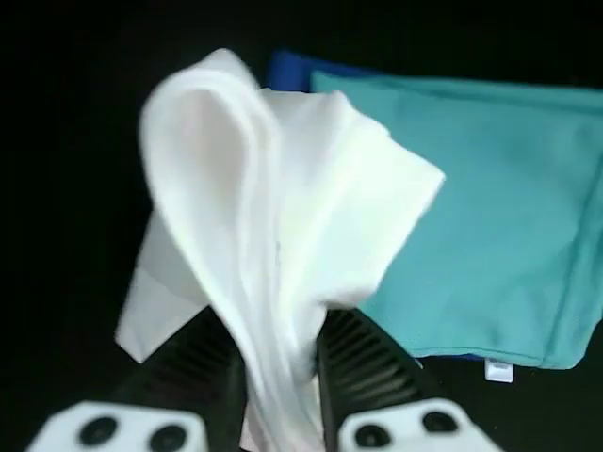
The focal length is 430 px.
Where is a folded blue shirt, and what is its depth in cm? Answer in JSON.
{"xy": [287, 69], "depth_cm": 22.6}
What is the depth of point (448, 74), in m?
0.24
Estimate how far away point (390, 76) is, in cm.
23.5
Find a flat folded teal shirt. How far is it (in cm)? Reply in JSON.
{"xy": [490, 208], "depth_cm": 24.5}
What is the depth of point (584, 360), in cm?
26.9
